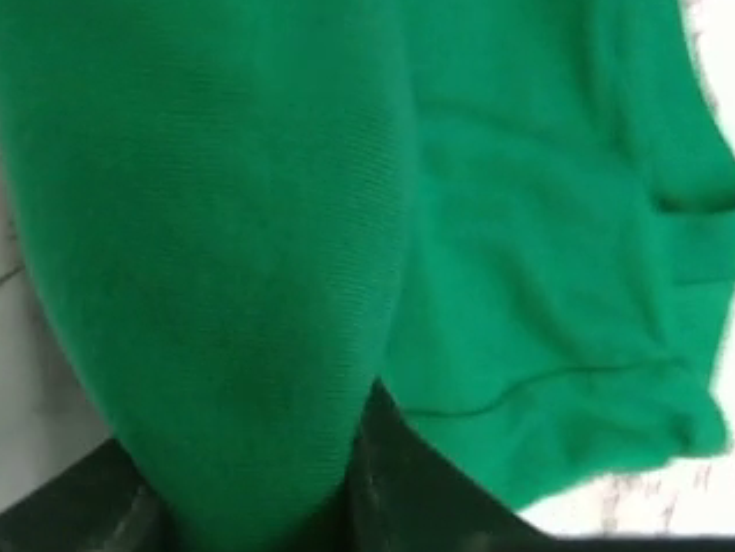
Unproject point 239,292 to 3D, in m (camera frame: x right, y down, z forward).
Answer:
(-0.016, 0.002, 0.115)

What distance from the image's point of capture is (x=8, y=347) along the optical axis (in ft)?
0.51

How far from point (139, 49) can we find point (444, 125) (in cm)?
9.0

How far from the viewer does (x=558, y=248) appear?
0.715ft

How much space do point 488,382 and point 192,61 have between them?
11.8 centimetres

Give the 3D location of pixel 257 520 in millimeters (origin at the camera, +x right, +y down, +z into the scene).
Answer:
(-13, 29, 106)

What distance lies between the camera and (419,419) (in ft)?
0.66

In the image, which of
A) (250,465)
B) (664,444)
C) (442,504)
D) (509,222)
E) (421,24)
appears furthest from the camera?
(664,444)

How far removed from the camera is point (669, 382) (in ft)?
0.78

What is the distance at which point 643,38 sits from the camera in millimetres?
224

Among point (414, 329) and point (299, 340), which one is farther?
point (414, 329)

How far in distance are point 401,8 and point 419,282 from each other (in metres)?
0.06

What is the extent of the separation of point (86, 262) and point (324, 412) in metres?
0.04

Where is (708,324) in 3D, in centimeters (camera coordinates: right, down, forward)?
(9.1, 1.3, 24.9)

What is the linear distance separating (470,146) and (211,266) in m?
0.10

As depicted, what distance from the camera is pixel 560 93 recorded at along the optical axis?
21.4 centimetres

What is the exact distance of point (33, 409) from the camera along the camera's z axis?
0.16 metres

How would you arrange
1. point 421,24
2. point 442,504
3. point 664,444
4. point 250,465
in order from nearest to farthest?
point 442,504 < point 250,465 < point 421,24 < point 664,444

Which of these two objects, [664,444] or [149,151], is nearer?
[149,151]

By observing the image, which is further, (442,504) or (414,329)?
(414,329)

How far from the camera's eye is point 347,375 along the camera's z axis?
116mm

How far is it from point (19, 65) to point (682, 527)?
220 mm

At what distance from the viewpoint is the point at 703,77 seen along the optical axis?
9.54 inches
